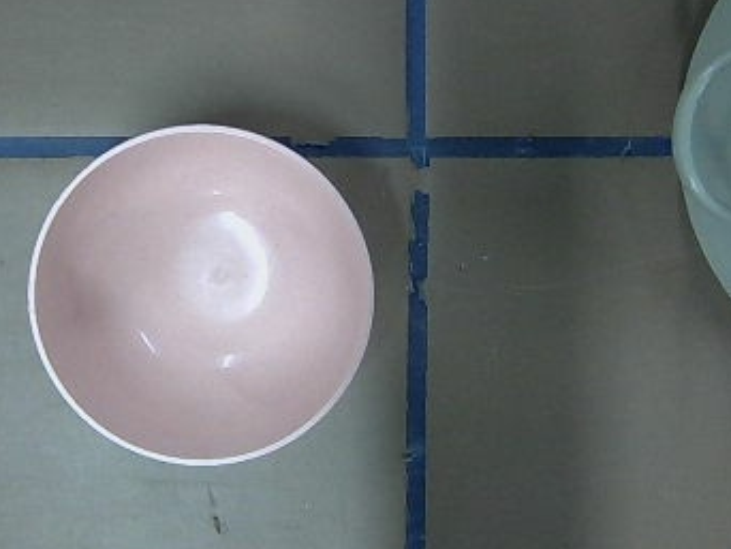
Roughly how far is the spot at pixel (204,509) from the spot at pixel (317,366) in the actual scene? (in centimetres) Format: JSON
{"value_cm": 10.8}
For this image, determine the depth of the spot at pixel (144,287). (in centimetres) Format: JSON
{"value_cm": 48.1}
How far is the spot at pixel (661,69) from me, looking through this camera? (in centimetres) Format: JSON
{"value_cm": 48.6}
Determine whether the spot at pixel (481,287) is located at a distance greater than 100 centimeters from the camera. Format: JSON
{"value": false}
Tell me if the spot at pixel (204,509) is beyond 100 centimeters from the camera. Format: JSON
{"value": false}
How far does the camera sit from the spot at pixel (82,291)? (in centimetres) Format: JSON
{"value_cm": 45.8}
